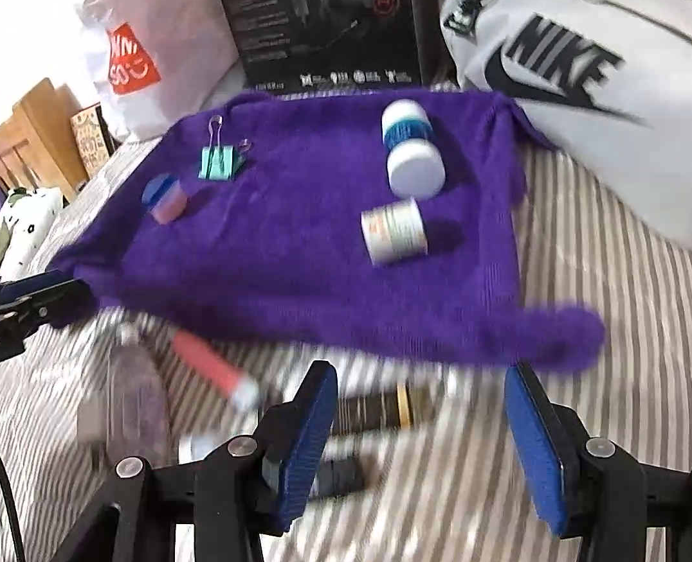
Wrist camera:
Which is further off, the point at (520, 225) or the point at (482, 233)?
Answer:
point at (520, 225)
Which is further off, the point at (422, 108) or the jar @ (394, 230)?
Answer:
point at (422, 108)
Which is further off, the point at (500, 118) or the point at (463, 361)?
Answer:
point at (500, 118)
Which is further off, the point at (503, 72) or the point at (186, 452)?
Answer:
point at (503, 72)
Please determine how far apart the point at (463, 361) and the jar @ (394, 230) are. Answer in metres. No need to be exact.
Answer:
0.08
